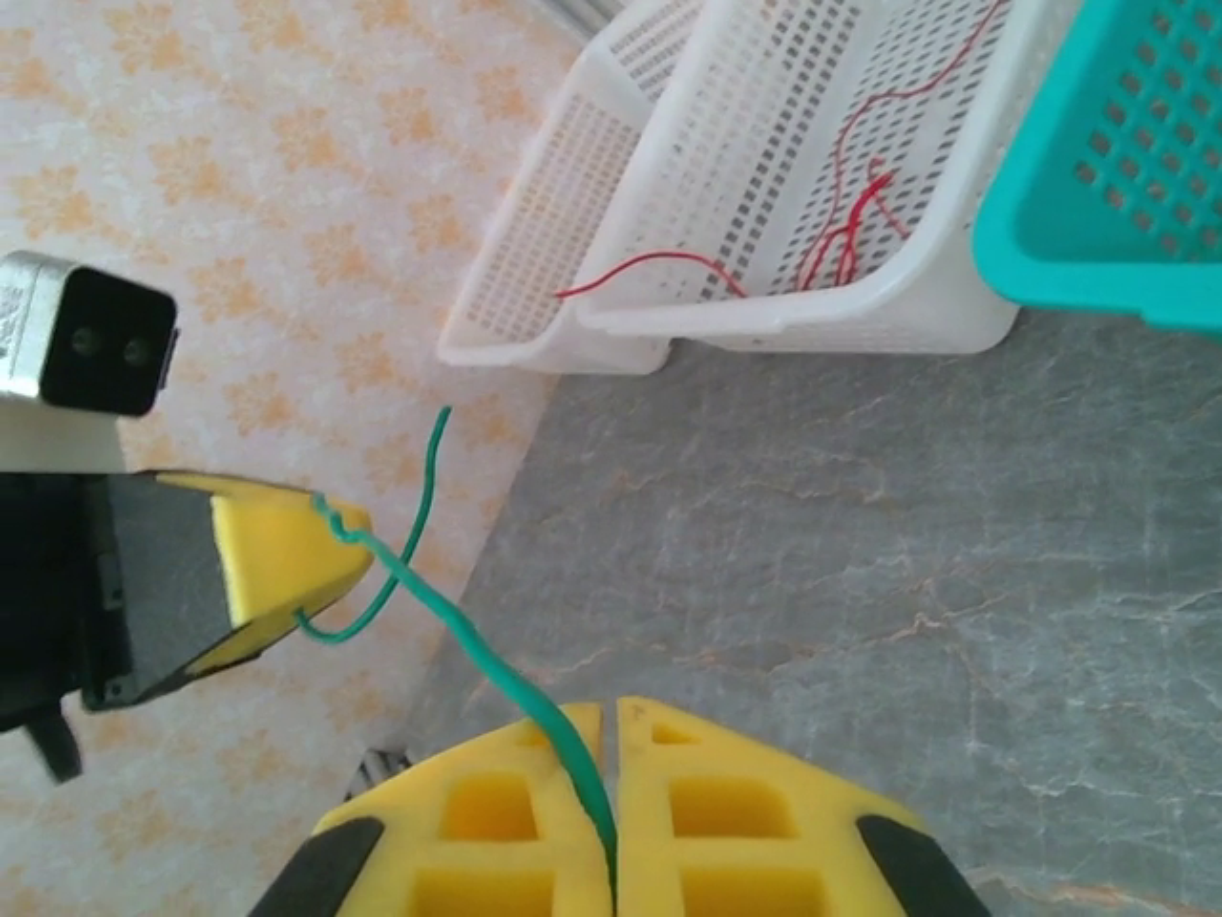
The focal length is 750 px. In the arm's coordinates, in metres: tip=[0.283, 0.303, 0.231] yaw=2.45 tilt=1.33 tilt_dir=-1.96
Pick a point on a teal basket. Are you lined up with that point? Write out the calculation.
Teal basket: at (1100, 211)
Going straight down, the gripper lands: below the picture
Offset right in the picture ≈ 0.075 m
Offset up in the picture ≈ 0.173 m
Picture right, in the arm's axes = (cos(yaw), sin(yaw)) = (cos(2.45), sin(2.45)) = (-0.770, 0.638)
Picture up, in the arm's axes = (-sin(yaw), cos(yaw)) = (-0.638, -0.770)
Move = offset right · picture right + offset up · picture up = 0.075 · (-0.770, 0.638) + 0.173 · (-0.638, -0.770) = (-0.168, -0.085) m
Goal = tip + move = (0.283, 0.303) + (-0.168, -0.085) = (0.115, 0.218) m
Distance to move = √((-0.168)² + (-0.085)²) = 0.188 m
Lined up (within 0.02 m)? 0.188 ≥ 0.02, so no
